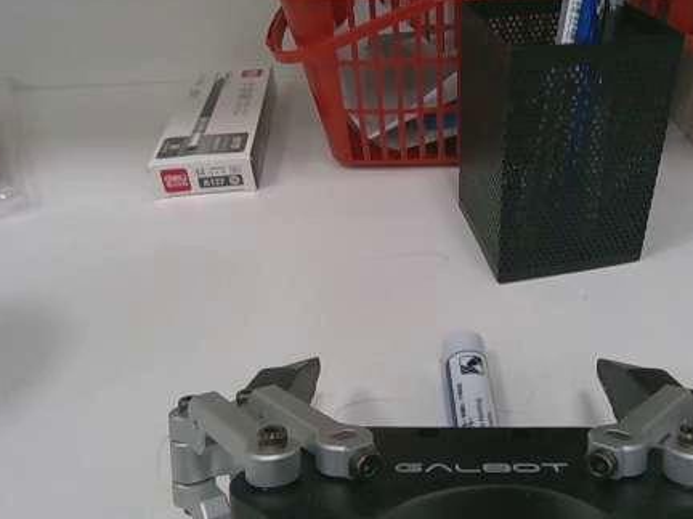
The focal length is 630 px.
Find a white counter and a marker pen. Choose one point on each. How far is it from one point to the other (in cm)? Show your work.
White counter: at (166, 306), depth: about 27.6 cm
Marker pen: at (469, 393), depth: about 21.0 cm
Offset across the image: about 13.1 cm
Depth offset = 27.6 - 21.0 = 6.6 cm
Straight-line distance = sqrt(offset across the image^2 + depth offset^2) = sqrt(13.1^2 + 6.6^2) = 14.7 cm
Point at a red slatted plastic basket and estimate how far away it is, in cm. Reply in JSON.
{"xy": [389, 32], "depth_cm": 31.5}
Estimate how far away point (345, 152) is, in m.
0.36
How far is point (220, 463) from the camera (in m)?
0.16
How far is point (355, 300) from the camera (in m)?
0.28
